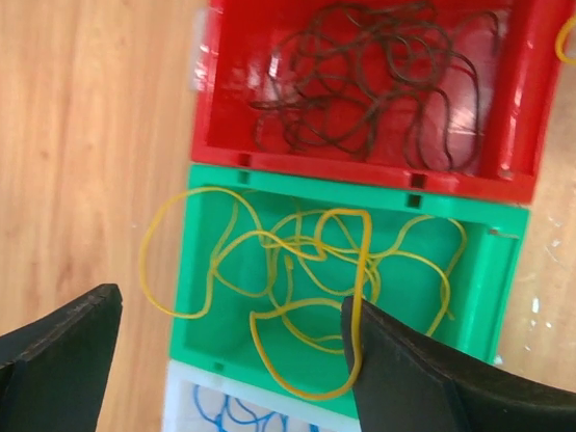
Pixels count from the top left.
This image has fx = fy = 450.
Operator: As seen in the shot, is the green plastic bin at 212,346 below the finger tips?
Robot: yes
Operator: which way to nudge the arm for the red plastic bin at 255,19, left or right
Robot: right
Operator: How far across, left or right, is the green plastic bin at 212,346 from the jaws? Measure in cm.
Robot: left 1.2 centimetres
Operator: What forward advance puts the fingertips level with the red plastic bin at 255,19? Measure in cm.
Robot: 19.5 centimetres
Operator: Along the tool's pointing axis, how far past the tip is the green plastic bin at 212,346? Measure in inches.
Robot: 1.9 inches
